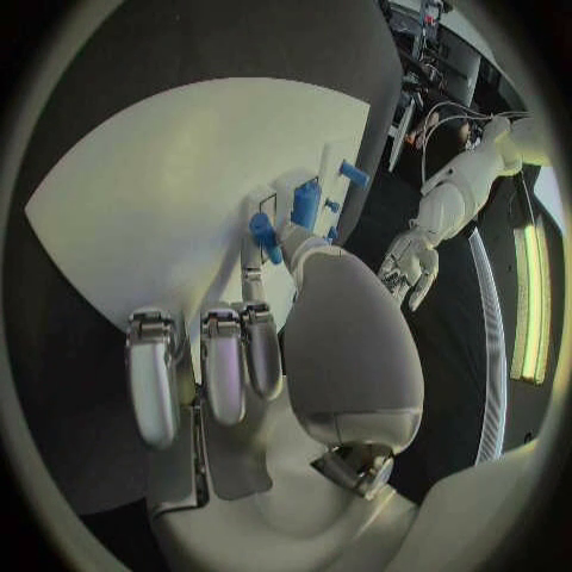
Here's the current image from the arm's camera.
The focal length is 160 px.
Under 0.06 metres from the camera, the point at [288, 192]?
no
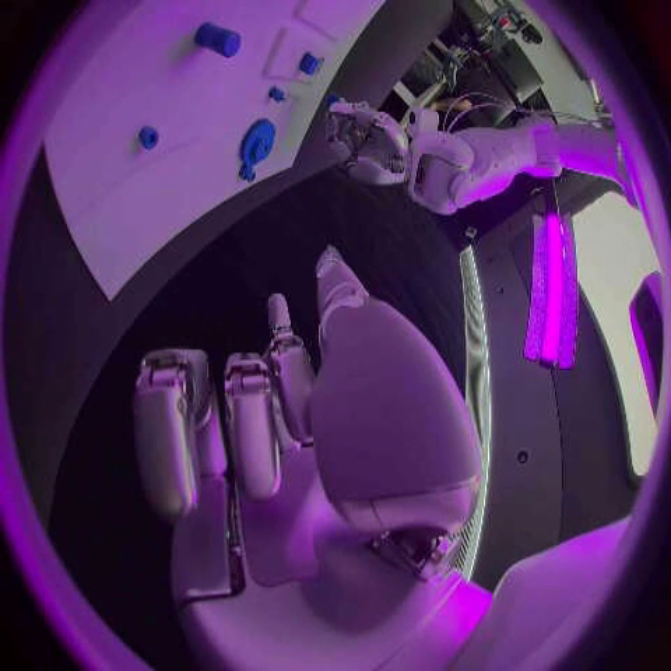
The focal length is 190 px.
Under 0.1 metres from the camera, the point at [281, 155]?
no
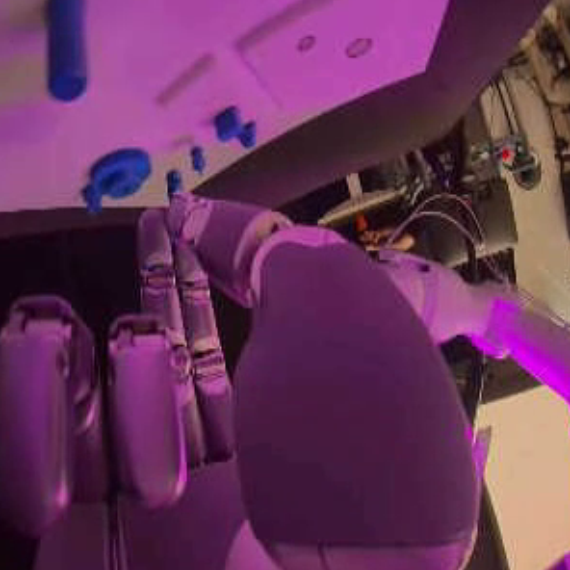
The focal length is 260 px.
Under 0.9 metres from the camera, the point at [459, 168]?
yes
